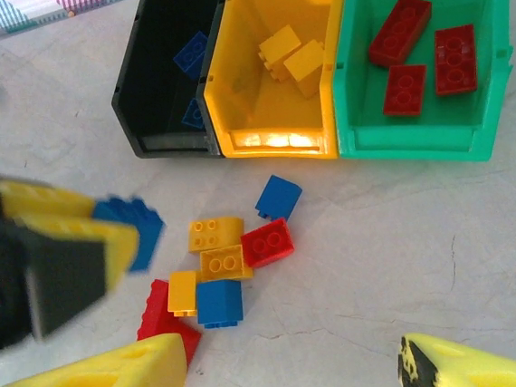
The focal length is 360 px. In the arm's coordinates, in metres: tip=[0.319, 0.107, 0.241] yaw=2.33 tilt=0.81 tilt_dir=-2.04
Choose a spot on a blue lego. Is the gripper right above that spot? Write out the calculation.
Blue lego: at (133, 212)
Where the gripper would land: (382, 333)
Error right in the picture ≈ -0.122 m
Error up in the picture ≈ 0.073 m
Picture right, in the arm's axes = (cos(yaw), sin(yaw)) = (cos(2.33), sin(2.33)) = (-0.688, 0.725)
Picture up, in the arm's axes = (-sin(yaw), cos(yaw)) = (-0.725, -0.688)
Move = error right × picture right + error up × picture up = -0.122 × (-0.688, 0.725) + 0.073 × (-0.725, -0.688) = (0.031, -0.139) m
Goal = tip + move = (0.319, 0.107) + (0.031, -0.139) = (0.350, -0.032) m
Distance to move = √(0.031² + (-0.139)²) = 0.142 m
Lined up (within 0.02 m)? 0.142 ≥ 0.02, so no
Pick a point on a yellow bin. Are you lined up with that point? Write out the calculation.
Yellow bin: at (264, 116)
Where the gripper would land: (382, 333)
Error right in the picture ≈ -0.104 m
Error up in the picture ≈ 0.227 m
Picture right, in the arm's axes = (cos(yaw), sin(yaw)) = (cos(2.33), sin(2.33)) = (-0.688, 0.725)
Picture up, in the arm's axes = (-sin(yaw), cos(yaw)) = (-0.725, -0.688)
Move = error right × picture right + error up × picture up = -0.104 × (-0.688, 0.725) + 0.227 × (-0.725, -0.688) = (-0.093, -0.232) m
Goal = tip + move = (0.319, 0.107) + (-0.093, -0.232) = (0.226, -0.125) m
Distance to move = √((-0.093)² + (-0.232)²) = 0.250 m
Lined up (within 0.02 m)? 0.250 ≥ 0.02, so no
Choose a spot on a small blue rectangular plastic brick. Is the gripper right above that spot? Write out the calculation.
Small blue rectangular plastic brick: at (281, 194)
Where the gripper would land: (382, 333)
Error right in the picture ≈ -0.083 m
Error up in the picture ≈ 0.130 m
Picture right, in the arm's axes = (cos(yaw), sin(yaw)) = (cos(2.33), sin(2.33)) = (-0.688, 0.725)
Picture up, in the arm's axes = (-sin(yaw), cos(yaw)) = (-0.725, -0.688)
Move = error right × picture right + error up × picture up = -0.083 × (-0.688, 0.725) + 0.130 × (-0.725, -0.688) = (-0.037, -0.150) m
Goal = tip + move = (0.319, 0.107) + (-0.037, -0.150) = (0.282, -0.043) m
Distance to move = √((-0.037)² + (-0.150)²) = 0.154 m
Lined up (within 0.02 m)? 0.154 ≥ 0.02, so no
